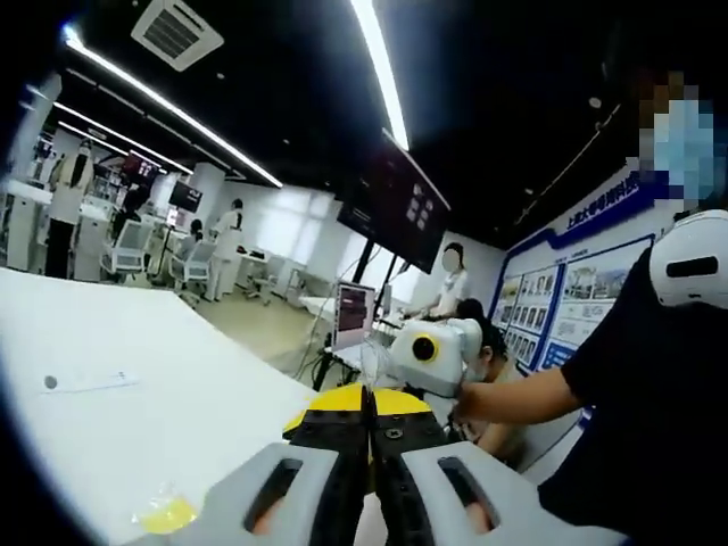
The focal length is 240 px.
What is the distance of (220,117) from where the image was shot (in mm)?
2774

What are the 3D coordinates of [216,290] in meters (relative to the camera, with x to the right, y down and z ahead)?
(-2.320, 0.266, 3.158)

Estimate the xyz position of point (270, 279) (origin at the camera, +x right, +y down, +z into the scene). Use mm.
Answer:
(-1892, 116, 4377)

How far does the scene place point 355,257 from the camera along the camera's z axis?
489.4 cm

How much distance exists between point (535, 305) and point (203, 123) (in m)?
5.469

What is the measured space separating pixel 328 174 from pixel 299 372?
3673 mm

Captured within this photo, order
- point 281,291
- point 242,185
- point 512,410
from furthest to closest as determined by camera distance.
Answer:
point 242,185, point 281,291, point 512,410

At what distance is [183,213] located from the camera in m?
2.745

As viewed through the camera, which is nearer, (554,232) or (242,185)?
(554,232)

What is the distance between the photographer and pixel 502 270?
412.7cm

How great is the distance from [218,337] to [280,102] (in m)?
2.983

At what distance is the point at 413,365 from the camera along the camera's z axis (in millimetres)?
210

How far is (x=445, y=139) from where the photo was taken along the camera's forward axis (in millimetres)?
2234

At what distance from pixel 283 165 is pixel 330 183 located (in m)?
1.081

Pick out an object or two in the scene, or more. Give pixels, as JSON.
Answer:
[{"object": "white table", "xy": [137, 387]}]

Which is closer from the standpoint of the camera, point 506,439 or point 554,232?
point 506,439

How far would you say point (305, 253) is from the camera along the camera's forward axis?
5031 mm

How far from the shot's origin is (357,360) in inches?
30.28
